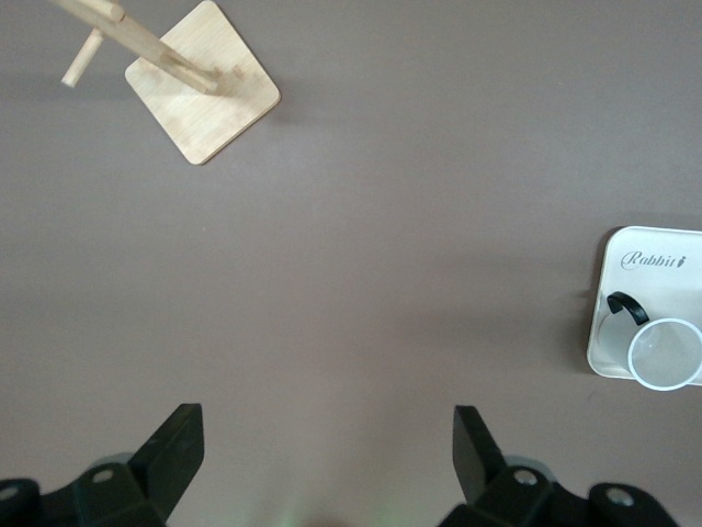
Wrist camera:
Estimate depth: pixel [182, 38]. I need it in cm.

57.4 cm.

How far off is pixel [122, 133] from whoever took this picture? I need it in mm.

606 mm.

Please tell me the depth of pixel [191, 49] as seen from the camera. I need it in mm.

576 mm.

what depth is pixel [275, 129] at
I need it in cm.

59.5 cm.

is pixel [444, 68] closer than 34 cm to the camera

Nope.

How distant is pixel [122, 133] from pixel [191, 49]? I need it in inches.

6.1 in.

